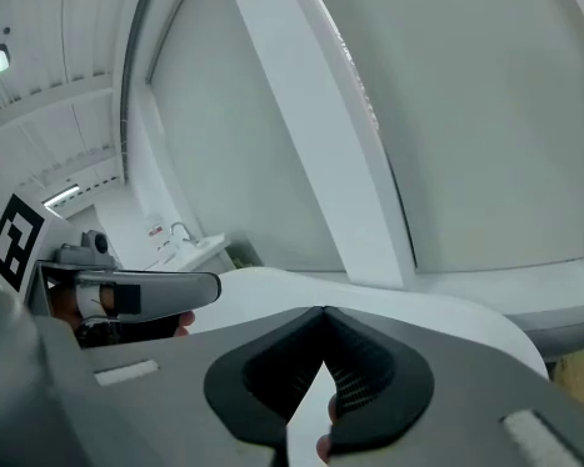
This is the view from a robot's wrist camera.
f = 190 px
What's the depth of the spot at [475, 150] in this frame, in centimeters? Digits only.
35.7
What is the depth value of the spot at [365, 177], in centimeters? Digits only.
47.2
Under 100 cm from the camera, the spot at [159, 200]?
No.
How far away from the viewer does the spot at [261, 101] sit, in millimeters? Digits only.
728
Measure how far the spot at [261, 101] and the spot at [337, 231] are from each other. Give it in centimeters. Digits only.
65.9
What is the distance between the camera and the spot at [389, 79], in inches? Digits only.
16.2
